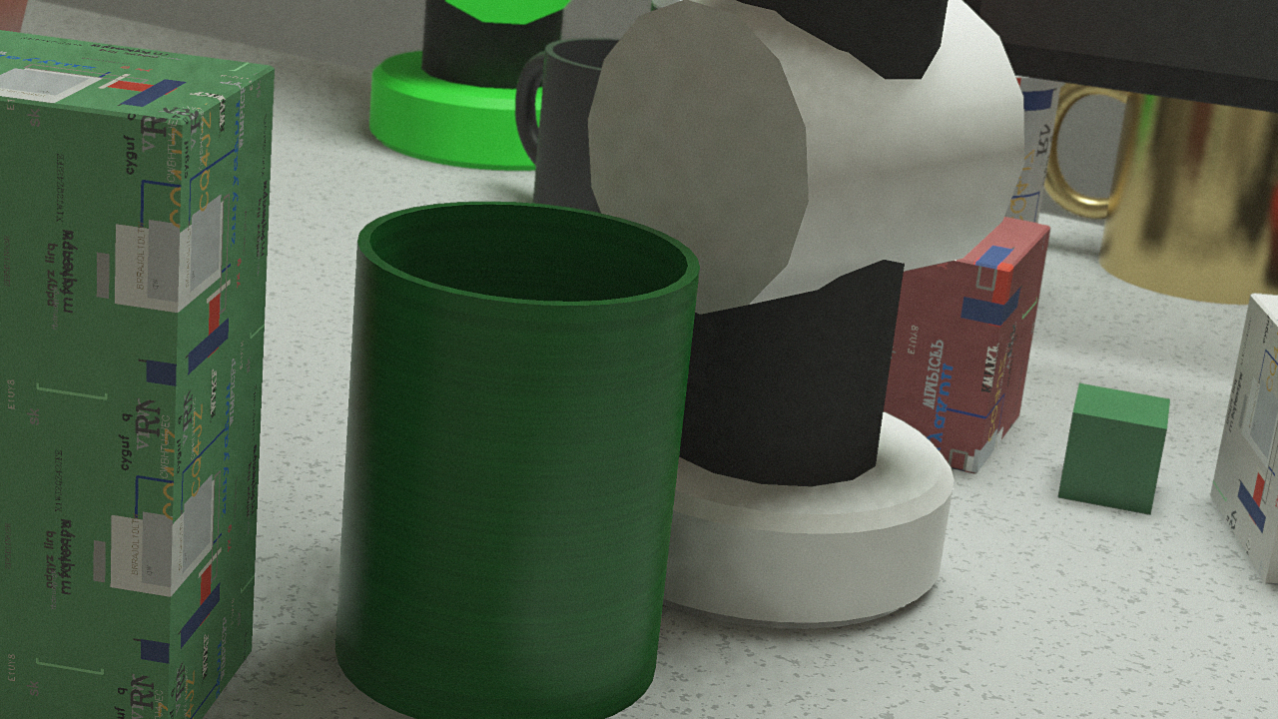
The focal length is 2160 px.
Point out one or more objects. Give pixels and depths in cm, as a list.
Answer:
- mug (511, 458): 50.9 cm

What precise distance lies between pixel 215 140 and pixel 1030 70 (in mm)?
418

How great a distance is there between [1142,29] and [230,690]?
0.435 metres

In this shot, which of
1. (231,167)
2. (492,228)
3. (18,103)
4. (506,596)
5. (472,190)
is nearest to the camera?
(18,103)

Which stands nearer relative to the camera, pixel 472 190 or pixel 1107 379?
pixel 1107 379

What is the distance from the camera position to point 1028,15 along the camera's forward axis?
80.4 centimetres

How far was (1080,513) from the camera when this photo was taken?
0.701m

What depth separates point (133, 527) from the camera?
48.4 centimetres

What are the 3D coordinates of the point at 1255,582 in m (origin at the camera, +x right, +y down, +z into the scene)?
(0.189, 0.068, 0.663)

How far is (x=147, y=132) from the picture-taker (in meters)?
0.453

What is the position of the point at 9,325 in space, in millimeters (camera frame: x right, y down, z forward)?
(-137, -8, 472)

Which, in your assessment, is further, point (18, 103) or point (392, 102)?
point (392, 102)

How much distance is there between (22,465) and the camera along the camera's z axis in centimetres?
48.3

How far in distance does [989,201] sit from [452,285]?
15.4 centimetres

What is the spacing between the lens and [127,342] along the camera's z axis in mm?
469

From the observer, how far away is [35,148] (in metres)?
0.458

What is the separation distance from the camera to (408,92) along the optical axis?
1027 mm

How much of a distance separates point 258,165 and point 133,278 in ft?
0.177
